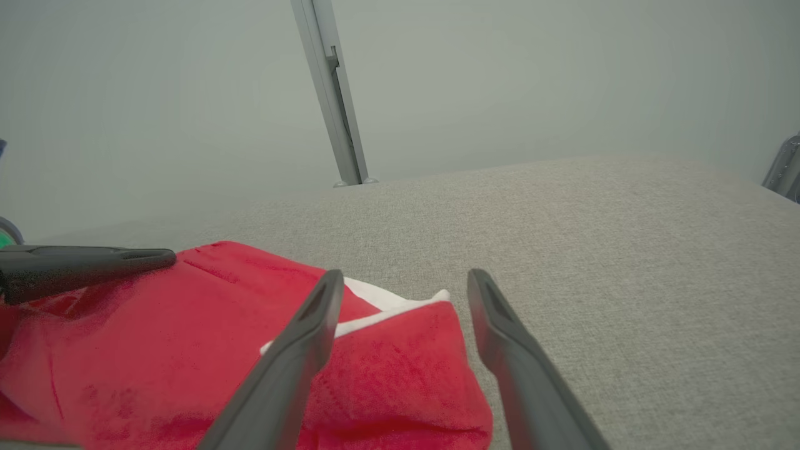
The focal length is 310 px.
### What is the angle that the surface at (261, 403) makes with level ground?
roughly 25 deg

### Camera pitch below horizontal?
roughly 30 deg

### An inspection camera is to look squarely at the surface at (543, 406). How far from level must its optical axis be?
roughly 79 deg

